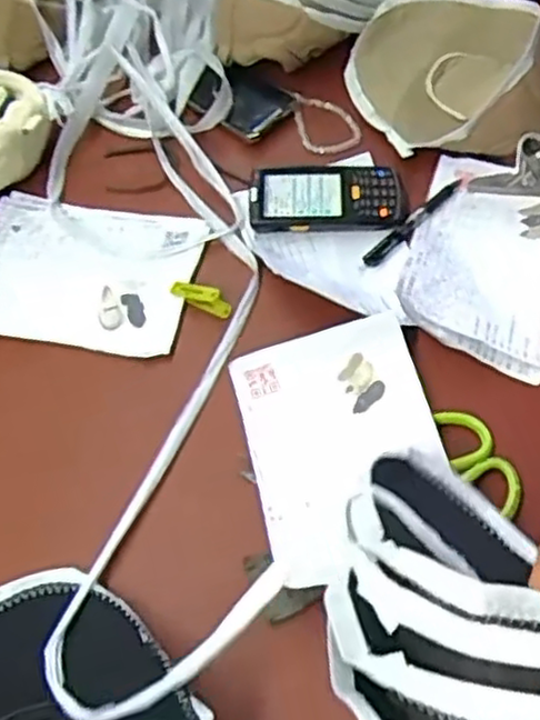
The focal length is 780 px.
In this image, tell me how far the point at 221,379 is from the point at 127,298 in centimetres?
12.5

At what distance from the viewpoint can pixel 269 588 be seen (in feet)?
1.56

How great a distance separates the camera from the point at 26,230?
775 millimetres

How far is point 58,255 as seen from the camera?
0.76 metres

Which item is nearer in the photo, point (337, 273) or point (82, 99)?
point (337, 273)

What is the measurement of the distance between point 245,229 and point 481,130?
0.803 feet

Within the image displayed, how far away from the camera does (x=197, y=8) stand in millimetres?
876

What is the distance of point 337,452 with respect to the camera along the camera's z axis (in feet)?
2.06

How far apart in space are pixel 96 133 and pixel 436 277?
15.61 inches

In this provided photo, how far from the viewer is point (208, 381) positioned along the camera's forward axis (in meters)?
0.67

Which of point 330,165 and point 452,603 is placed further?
point 330,165

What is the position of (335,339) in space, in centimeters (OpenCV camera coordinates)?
(5.5, -1.8, 65.3)

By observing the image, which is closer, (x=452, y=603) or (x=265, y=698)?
(x=452, y=603)

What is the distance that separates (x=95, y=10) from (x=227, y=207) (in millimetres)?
307

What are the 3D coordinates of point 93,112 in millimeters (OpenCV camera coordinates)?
(-188, -263, 819)

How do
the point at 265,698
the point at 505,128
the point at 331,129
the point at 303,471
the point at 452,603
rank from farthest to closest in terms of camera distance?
the point at 331,129 → the point at 505,128 → the point at 303,471 → the point at 265,698 → the point at 452,603

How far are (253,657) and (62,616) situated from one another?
13.8 cm

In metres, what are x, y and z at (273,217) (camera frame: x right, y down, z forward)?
(0.004, -0.135, 0.728)

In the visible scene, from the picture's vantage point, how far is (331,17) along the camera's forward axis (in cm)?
76.9

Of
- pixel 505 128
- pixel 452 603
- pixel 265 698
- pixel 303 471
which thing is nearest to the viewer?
pixel 452 603

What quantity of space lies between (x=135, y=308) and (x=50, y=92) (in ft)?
0.82

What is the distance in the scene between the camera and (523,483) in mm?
606

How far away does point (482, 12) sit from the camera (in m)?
0.75
